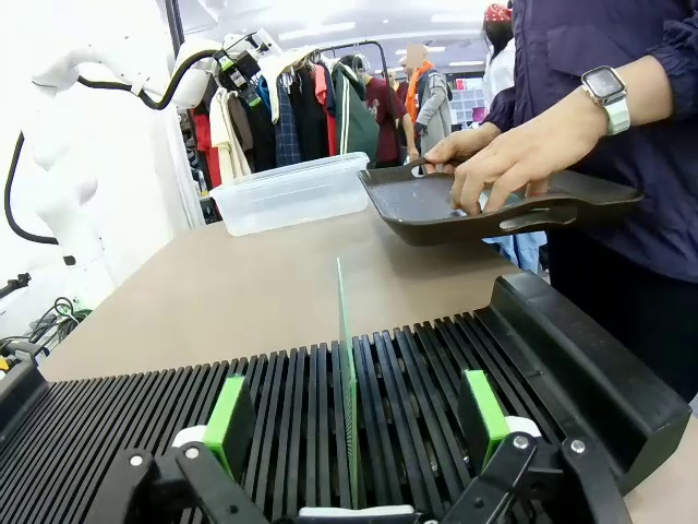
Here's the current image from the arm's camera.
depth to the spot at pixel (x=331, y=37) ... 5263 millimeters.
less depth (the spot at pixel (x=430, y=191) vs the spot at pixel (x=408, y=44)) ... The spot at pixel (x=430, y=191).
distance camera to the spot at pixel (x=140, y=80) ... 784 millimeters.
